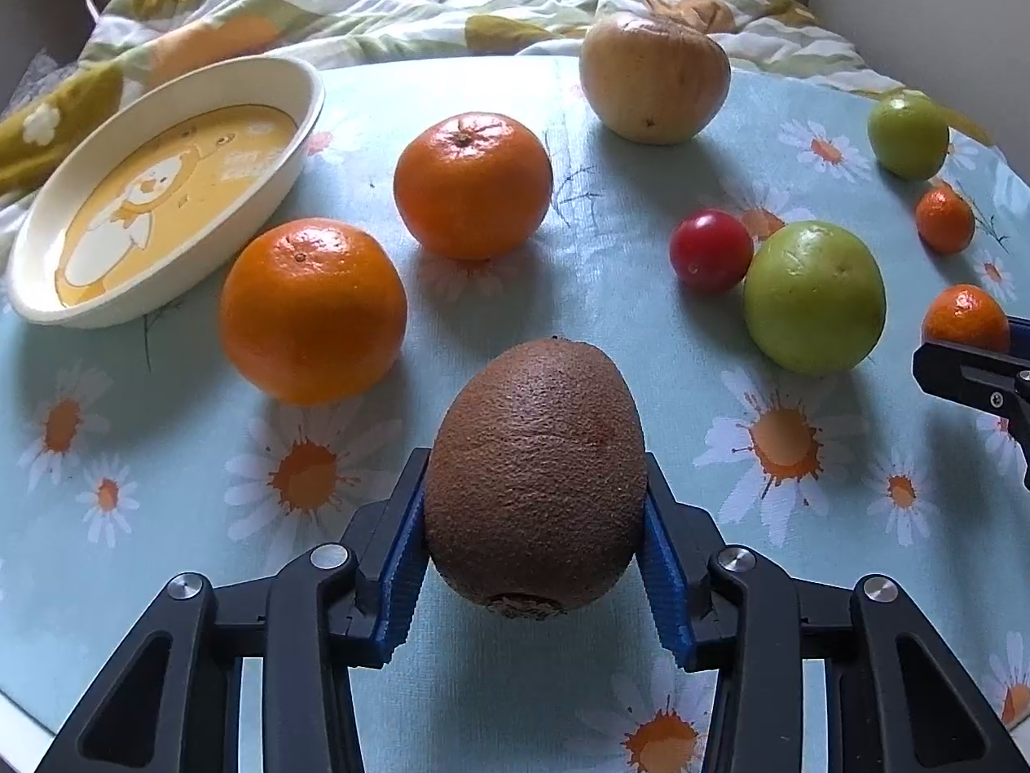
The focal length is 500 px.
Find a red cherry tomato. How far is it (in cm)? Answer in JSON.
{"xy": [710, 248], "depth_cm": 16.7}
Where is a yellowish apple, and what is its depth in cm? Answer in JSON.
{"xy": [654, 80], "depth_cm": 19.2}
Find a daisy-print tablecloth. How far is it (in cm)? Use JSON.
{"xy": [129, 455], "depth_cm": 13.9}
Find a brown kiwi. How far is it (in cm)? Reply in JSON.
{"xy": [538, 473], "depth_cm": 9.1}
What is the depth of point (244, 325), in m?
0.122
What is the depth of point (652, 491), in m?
0.101
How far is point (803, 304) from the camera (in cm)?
13.5
